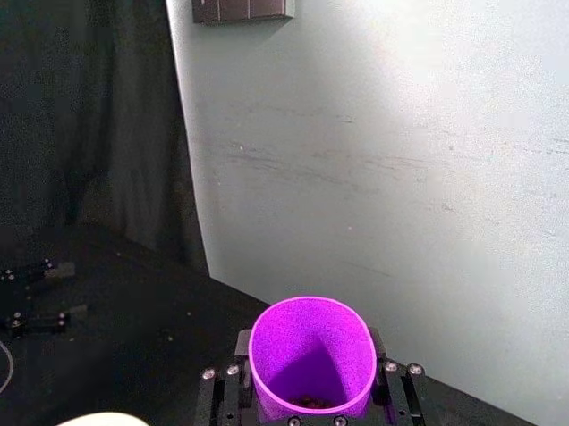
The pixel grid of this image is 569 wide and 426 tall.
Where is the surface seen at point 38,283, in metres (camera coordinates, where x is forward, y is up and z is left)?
(0.637, -0.129, 0.450)

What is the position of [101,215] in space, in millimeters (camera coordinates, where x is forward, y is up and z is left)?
(932, -7, 487)

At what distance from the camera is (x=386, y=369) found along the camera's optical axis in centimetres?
13.6

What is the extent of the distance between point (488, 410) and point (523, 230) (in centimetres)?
32.5

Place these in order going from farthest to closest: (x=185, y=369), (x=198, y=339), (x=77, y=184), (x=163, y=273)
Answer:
(x=77, y=184), (x=163, y=273), (x=198, y=339), (x=185, y=369)

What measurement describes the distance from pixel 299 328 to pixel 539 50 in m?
0.596

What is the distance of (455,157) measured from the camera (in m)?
0.629

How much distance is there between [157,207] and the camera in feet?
3.212

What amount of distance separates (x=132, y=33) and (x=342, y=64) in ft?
1.685

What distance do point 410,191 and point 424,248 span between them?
12.1cm

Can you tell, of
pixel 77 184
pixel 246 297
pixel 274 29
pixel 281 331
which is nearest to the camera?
pixel 281 331

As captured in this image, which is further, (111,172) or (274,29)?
(111,172)

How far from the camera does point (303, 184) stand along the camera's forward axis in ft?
2.721

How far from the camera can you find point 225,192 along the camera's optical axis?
0.987m

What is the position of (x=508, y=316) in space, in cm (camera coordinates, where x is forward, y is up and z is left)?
(65.8, -19.6, -42.2)

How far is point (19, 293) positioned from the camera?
16.14 inches

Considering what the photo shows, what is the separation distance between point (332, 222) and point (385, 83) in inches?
12.57

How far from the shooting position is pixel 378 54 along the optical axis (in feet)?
2.135

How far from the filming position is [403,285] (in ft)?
2.495

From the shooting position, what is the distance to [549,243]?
586 millimetres

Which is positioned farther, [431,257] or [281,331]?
[431,257]

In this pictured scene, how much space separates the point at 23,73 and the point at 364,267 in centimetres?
84.2

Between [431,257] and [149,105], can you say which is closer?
[431,257]
